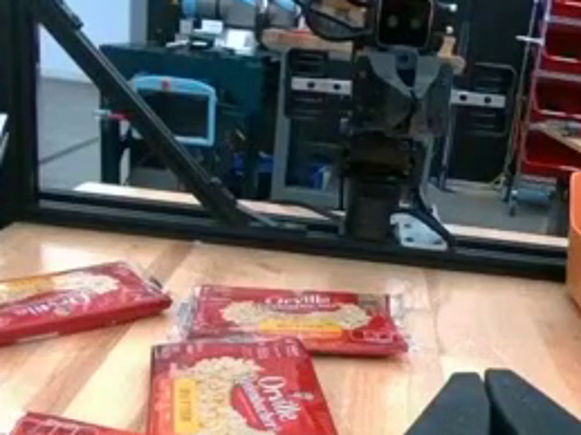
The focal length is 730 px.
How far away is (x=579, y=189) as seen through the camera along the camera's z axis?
69.4 cm

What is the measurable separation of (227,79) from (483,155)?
2201 millimetres

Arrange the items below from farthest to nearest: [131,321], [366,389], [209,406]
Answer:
1. [131,321]
2. [366,389]
3. [209,406]

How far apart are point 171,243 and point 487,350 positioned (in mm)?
344

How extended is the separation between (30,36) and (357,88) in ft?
1.115

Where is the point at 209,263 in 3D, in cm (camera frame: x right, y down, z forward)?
(-7.2, 4.4, 70.0)

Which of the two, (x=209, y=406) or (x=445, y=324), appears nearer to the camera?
(x=209, y=406)

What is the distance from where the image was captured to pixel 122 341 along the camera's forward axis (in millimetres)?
527

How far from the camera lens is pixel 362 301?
59.7 cm

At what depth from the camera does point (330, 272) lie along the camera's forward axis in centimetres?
69.9

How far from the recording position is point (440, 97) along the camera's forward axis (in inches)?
22.04

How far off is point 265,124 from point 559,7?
182.1 centimetres

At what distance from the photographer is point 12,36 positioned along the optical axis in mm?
725

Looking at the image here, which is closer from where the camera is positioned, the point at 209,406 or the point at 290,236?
the point at 209,406

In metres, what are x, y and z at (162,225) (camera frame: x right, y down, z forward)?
(-0.125, 0.010, 0.764)

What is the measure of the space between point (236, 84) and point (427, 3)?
219.6cm

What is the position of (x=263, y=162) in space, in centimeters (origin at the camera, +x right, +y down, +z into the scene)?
(-9.1, -20.8, 290.0)

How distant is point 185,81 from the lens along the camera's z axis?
267.5 centimetres

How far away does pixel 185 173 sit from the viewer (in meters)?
0.744

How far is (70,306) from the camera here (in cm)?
54.8

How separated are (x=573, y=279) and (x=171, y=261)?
377mm

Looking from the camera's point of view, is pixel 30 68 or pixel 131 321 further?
pixel 30 68

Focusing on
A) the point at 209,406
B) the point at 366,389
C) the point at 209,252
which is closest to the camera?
the point at 209,406
